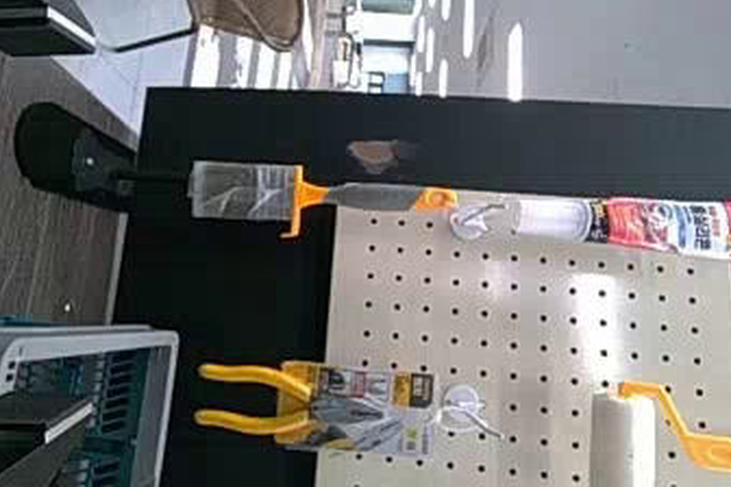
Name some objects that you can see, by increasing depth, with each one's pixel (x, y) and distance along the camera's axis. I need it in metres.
- yellow-handled pliers: [318, 409]; 0.399 m
- clear suction hook: [462, 407]; 0.455 m
- clear suction hook: [468, 222]; 0.493 m

